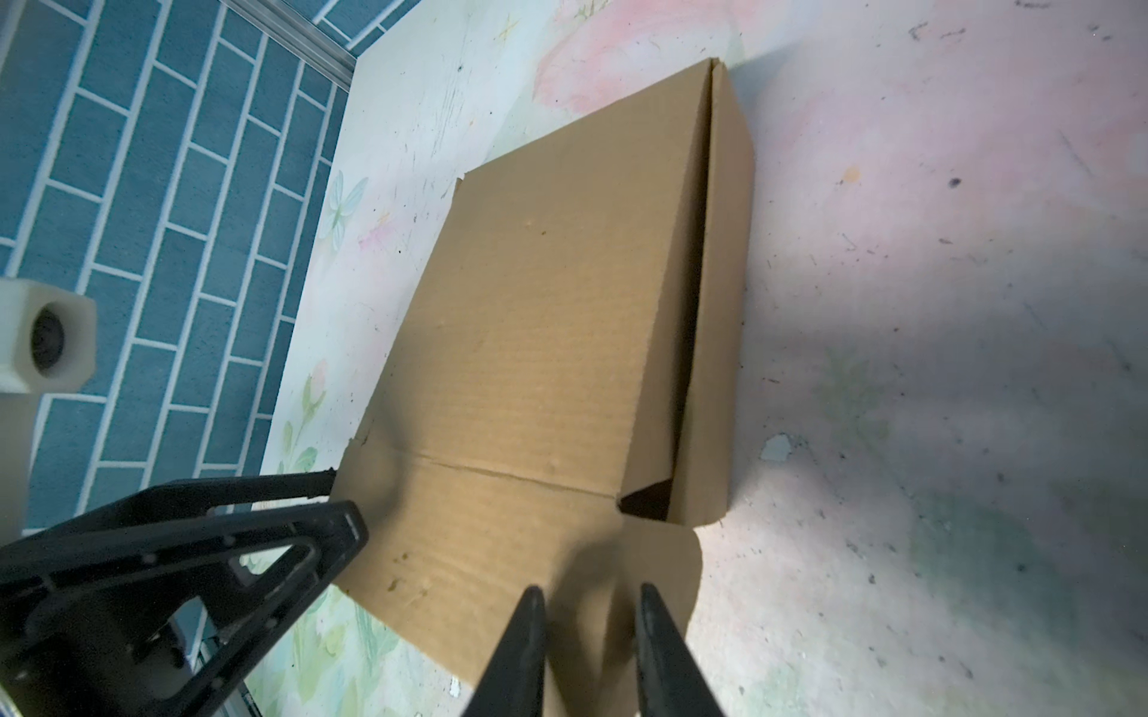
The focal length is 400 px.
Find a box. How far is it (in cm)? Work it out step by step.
Position in the image: (536, 459)
Endpoints: (467, 682), (671, 77)
Span in the image = √((671 − 467)² + (682 − 77)²) = 638 px
Physical span ≈ 19.8 cm
Depth = focal length × physical span / span in the image = 400 × 19.8 / 638 = 12.4 cm
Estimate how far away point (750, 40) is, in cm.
20.1
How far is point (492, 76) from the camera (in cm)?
33.7
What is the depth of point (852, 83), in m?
0.169
